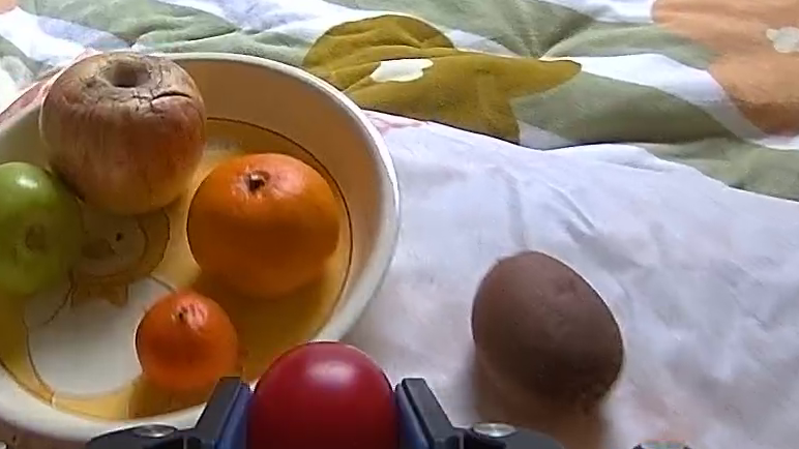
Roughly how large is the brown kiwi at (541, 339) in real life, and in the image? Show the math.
True size ≈ 4.8 cm
Edge pixels: (504, 389), (586, 280)
Size in the image = √((586 - 504)² + (389 - 280)²) = 136 px
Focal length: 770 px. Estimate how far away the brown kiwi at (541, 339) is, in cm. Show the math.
Distance = focal length · true size / size in the image = 770 · 4.8 / 136 = 27.2 cm
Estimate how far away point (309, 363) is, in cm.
13.7
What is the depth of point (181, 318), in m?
0.261
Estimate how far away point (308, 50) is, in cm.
73.3
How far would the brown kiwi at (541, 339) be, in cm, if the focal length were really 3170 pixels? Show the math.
Distance = focal length · true size / size in the image = 3170 · 4.8 / 136 = 111.9 cm
